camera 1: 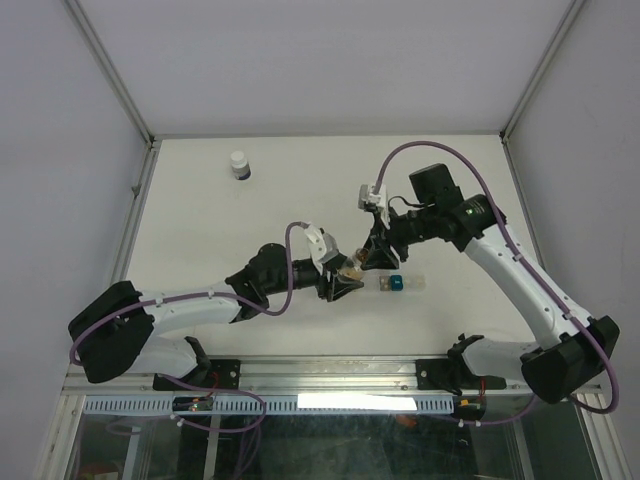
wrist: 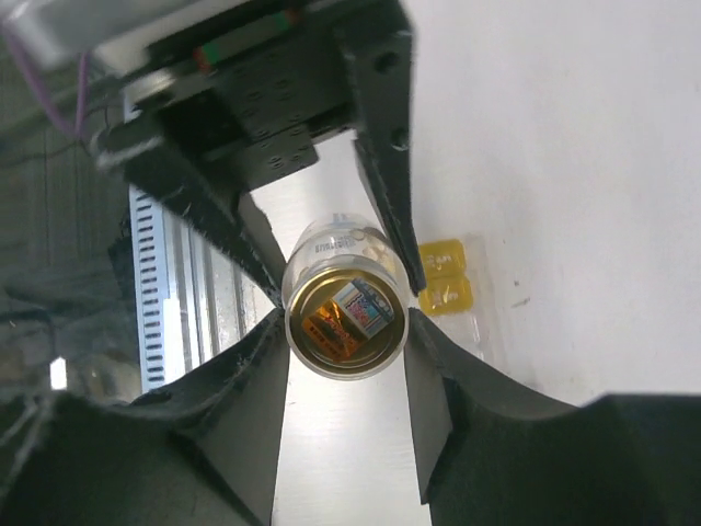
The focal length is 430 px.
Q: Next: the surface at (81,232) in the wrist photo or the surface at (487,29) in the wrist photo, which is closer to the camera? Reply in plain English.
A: The surface at (487,29) in the wrist photo is nearer.
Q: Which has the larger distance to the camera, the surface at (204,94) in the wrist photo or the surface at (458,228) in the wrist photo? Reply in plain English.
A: The surface at (458,228) in the wrist photo is the farther one.
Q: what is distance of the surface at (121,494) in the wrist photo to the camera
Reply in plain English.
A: Maybe 4.6 cm.
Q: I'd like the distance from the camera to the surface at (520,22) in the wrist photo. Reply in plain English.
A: The depth is 37.3 cm.
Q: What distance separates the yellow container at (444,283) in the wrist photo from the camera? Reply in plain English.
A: It's roughly 34.0 cm from the lens.
